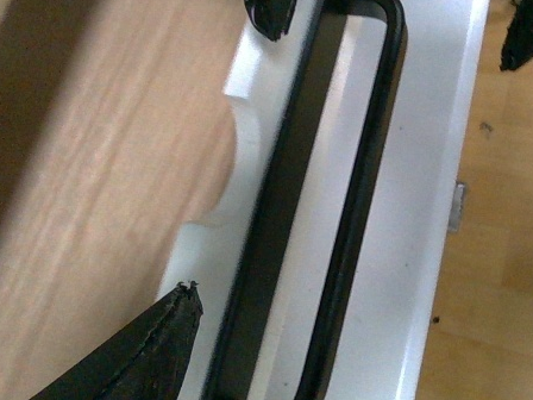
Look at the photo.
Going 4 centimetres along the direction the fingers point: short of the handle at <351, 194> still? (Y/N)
Y

